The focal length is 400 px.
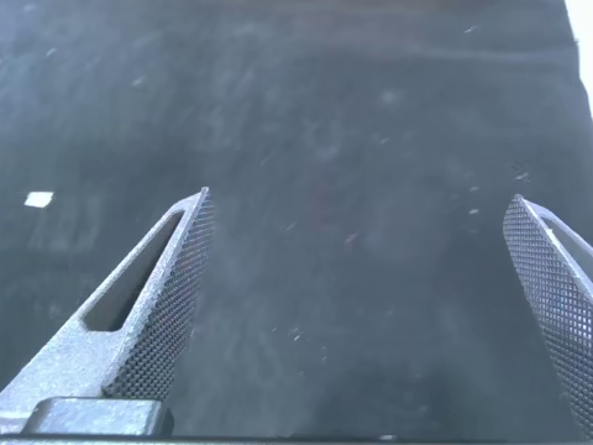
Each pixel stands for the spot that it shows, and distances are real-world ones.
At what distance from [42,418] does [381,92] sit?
1.193 ft

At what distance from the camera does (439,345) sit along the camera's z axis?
29.6 centimetres

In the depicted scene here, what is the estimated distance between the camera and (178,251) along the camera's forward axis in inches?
4.09

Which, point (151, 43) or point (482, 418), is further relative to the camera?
point (151, 43)

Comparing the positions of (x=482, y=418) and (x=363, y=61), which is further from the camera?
(x=363, y=61)

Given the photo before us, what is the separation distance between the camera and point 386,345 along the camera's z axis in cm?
29.9

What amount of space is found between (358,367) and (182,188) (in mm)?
207

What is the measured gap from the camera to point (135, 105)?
15.08 inches

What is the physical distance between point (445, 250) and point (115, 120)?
314 millimetres

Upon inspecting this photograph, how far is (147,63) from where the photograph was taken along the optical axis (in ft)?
1.306

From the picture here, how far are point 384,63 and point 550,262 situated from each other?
1.078 ft

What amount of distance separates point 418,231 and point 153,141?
245mm

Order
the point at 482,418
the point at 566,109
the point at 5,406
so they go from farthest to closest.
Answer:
1. the point at 566,109
2. the point at 482,418
3. the point at 5,406

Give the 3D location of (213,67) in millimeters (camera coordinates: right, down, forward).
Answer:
(-79, -148, 393)

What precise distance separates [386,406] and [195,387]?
0.458ft

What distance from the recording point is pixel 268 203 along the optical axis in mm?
344

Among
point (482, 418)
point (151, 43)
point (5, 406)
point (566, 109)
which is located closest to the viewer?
point (5, 406)

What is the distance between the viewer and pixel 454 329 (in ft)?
0.980

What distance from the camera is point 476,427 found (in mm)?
274

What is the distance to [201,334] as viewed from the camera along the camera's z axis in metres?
0.311

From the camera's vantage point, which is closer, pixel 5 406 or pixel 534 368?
pixel 5 406

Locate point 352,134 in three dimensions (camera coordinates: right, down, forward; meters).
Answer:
(0.051, -0.080, 0.361)

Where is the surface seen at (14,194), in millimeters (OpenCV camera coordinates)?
(-239, -24, 359)
